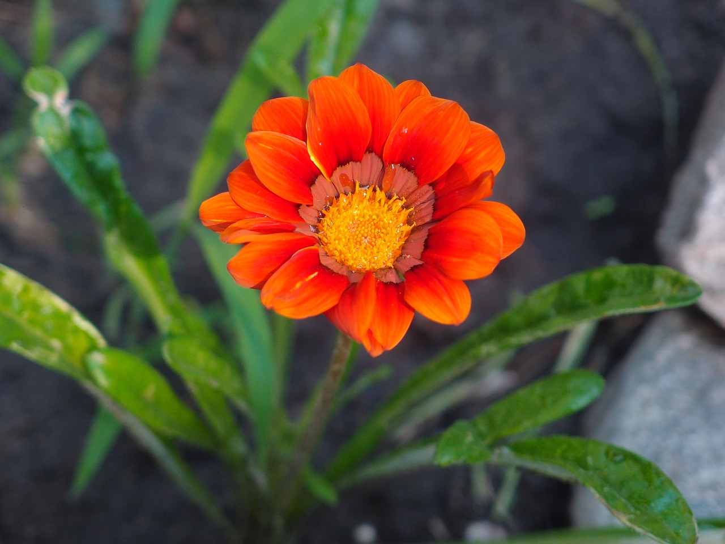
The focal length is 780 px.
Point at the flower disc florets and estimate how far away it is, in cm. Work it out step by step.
Pixel: (365, 229)
Edge pixels: (320, 237), (412, 225)
Apparent size = √((412 − 320)² + (237 − 225)²) = 93 px
True size ≈ 2.1 cm
Distance = focal length × true size ÷ apparent size = 780 × 2.1 ÷ 93 = 17.6 cm
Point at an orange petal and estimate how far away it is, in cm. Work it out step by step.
Pixel: (336, 124)
Edge pixels: (332, 77), (339, 165)
Apparent size = √((339 − 332)² + (165 − 77)²) = 88 px
True size ≈ 1.8 cm
Distance = focal length × true size ÷ apparent size = 780 × 1.8 ÷ 88 = 16.0 cm
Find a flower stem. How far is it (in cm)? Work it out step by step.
Pixel: (319, 412)
Edge pixels: (284, 505), (348, 336)
Apparent size = √((348 − 284)² + (505 − 336)²) = 181 px
True size ≈ 4.4 cm
Distance = focal length × true size ÷ apparent size = 780 × 4.4 ÷ 181 = 19.0 cm
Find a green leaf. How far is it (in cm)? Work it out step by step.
Pixel: (523, 331)
Edge pixels: (329, 468), (665, 267)
Apparent size = √((665 − 329)² + (468 − 267)²) = 392 px
True size ≈ 9.6 cm
Distance = focal length × true size ÷ apparent size = 780 × 9.6 ÷ 392 = 19.1 cm
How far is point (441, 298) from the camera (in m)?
0.154
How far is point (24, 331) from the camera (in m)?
0.182
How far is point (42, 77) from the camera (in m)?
0.190
